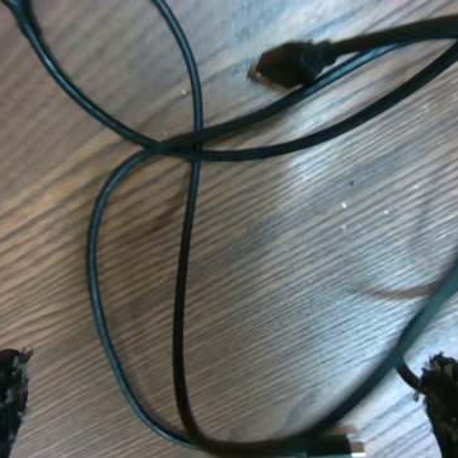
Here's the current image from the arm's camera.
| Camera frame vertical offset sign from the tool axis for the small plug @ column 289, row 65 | Up. |
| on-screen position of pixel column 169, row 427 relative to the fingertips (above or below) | Below. |
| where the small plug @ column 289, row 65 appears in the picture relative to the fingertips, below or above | Above. |
